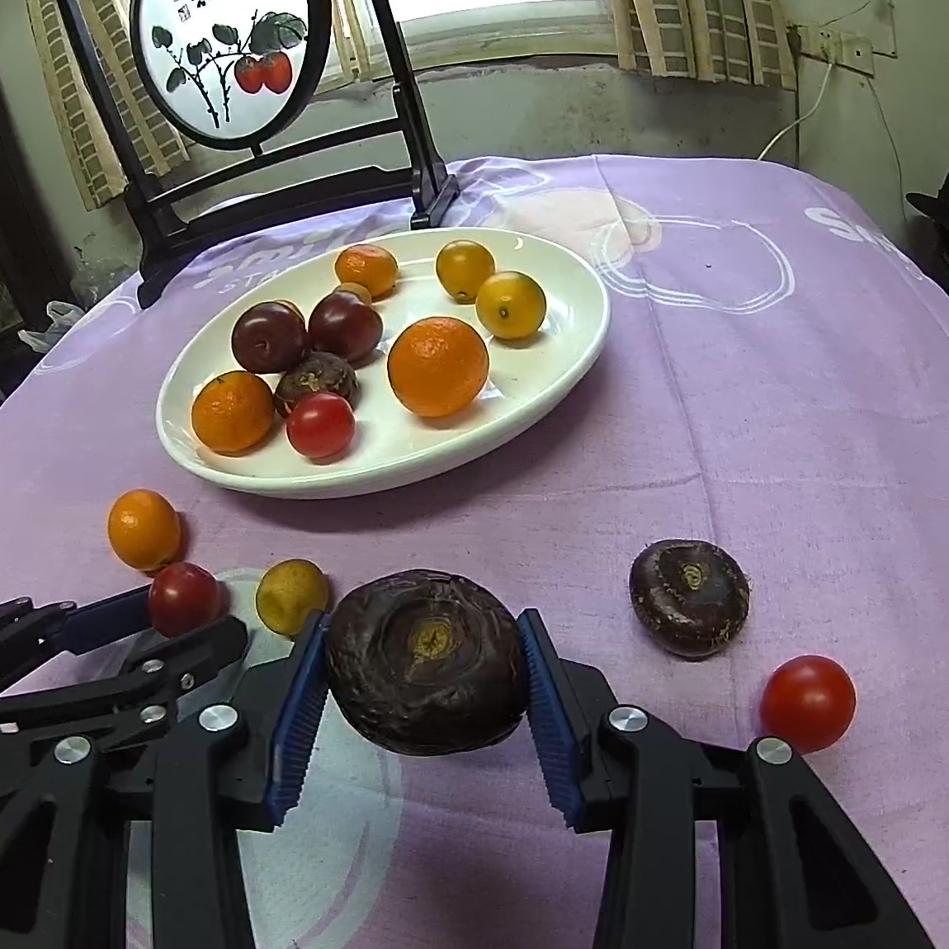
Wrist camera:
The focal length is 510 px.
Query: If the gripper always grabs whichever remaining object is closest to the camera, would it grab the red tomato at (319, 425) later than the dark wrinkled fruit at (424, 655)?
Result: yes
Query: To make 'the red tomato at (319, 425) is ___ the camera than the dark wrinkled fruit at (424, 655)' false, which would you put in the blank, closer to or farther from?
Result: closer to
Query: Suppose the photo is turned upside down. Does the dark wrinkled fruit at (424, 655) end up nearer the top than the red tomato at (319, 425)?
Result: yes
